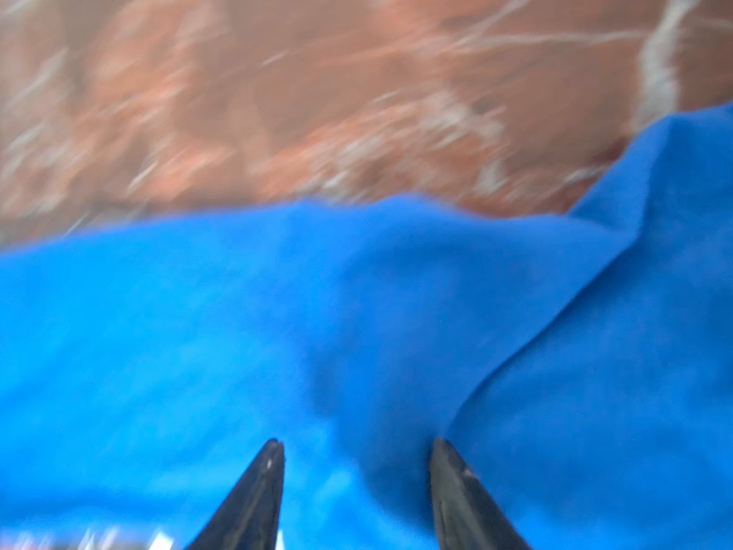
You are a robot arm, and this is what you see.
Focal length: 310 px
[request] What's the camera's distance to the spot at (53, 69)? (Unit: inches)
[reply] Its depth is about 4.9 in.
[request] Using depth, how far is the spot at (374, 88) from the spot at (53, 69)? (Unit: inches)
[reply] Roughly 5.5 in.
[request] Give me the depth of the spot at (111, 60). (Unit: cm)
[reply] Estimated at 12.1 cm.
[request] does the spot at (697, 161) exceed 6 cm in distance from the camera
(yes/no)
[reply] yes
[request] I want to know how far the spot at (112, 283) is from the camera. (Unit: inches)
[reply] 4.8 in from the camera.
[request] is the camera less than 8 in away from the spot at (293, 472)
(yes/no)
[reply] yes
